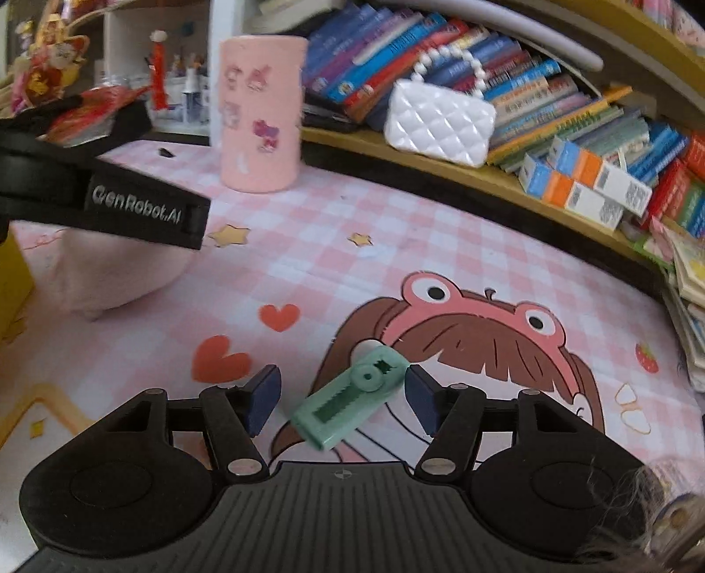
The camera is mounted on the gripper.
In camera-relative terms, what left/right, up/down and forward/back movement carries the plush at <119, 278> to the position of the mint-green clip at <348, 399>? Use inches. Use signs: + is right and up and forward.
[+5.3, -2.3, -0.6]

Is the mint-green clip narrow enough to be grasped by fingers that can open only to 2 in? Yes or no?
yes

